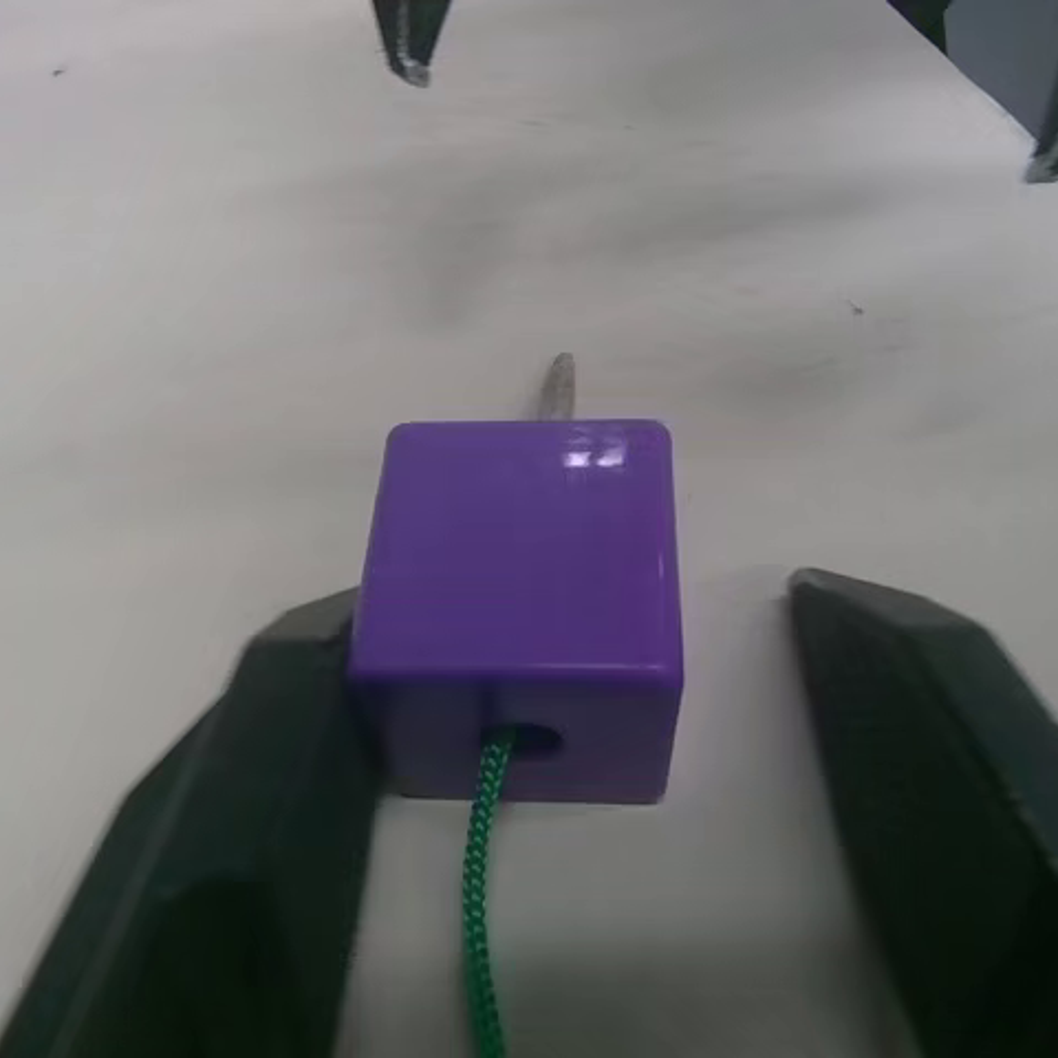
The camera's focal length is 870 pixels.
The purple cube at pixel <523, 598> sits 8 cm from the camera.
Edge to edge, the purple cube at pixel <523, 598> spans 3 cm.
